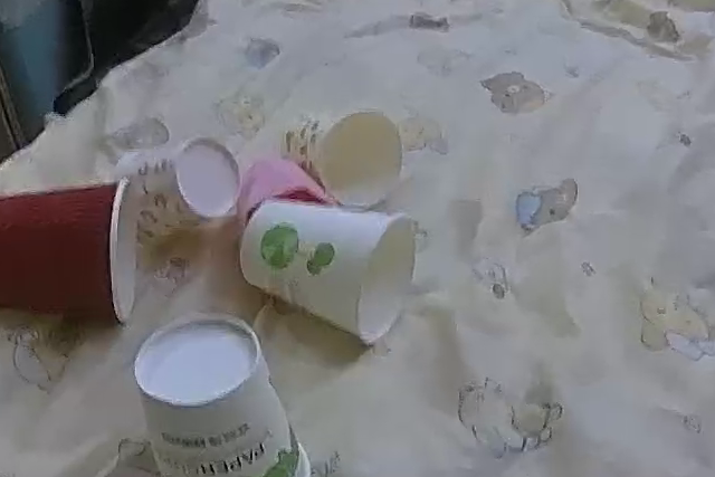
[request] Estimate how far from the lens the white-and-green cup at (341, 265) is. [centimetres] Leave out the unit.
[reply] 35.1
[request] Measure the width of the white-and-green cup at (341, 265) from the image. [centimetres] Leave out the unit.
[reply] 5.9
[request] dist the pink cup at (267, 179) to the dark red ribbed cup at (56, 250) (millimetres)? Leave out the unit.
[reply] 139
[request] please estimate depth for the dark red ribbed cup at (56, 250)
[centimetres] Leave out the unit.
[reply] 37.6
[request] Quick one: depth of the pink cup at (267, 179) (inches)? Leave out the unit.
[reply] 17.0
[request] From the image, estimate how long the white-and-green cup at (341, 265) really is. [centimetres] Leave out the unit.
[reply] 9.8
